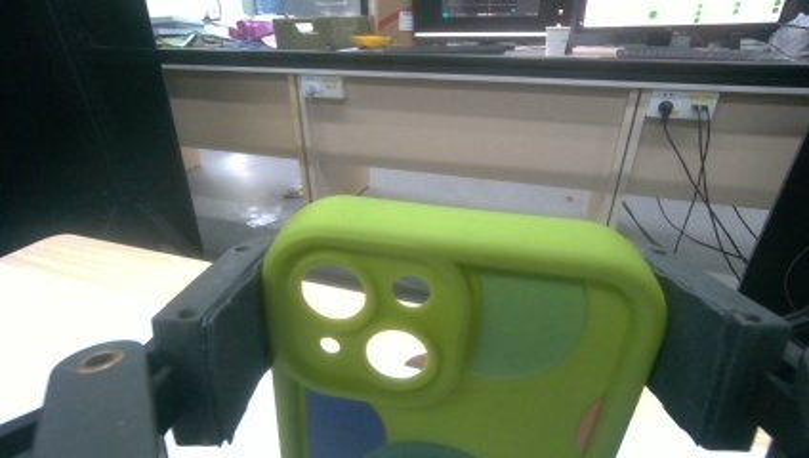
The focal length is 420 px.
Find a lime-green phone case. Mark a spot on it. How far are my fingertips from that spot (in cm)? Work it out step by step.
Where the fingertips would meet: pixel (437, 253), depth ~ 11.2 cm
Lime-green phone case: pixel (512, 300), depth ~ 7.8 cm
Ahead = object depth - fingertip depth = 7.8 - 11.2 = -3.4 cm
Right of the fingertips ~ 1.1 cm
Down from the fingertips ~ 0.7 cm
Total distance = sqrt(ahead**2 + right**2 + down**2) = sqrt((-3.4)**2 + 1.1**2 + 0.7**2) = 3.6 cm
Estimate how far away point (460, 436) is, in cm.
8.8
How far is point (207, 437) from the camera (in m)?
0.07
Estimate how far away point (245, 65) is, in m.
1.20
